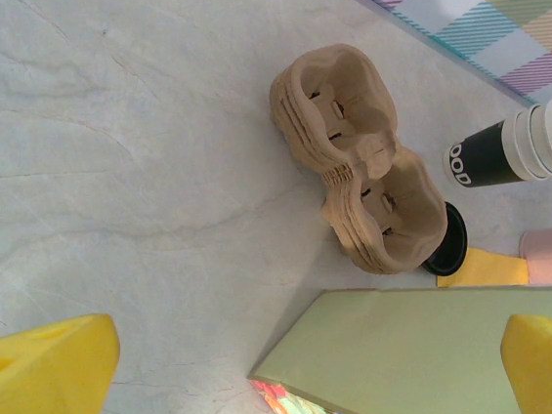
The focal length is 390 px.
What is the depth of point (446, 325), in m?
0.230
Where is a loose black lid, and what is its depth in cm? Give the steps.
Position in the image: (452, 249)
Endpoints: (438, 275), (461, 215)
Apparent size = √((461 − 438)² + (275 − 215)²) = 64 px
Real size ≈ 8.2 cm
Distance from the camera = focal length × real size ÷ apparent size = 390 × 8.2 ÷ 64 = 50.0 cm
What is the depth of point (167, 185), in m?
0.320
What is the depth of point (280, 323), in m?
0.350
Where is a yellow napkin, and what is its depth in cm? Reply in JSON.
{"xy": [484, 269], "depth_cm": 52.3}
